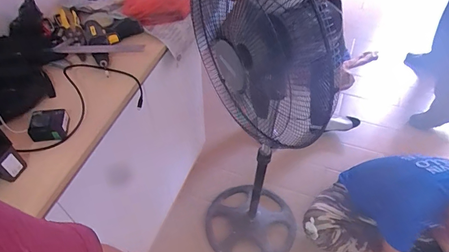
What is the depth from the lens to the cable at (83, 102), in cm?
84.8
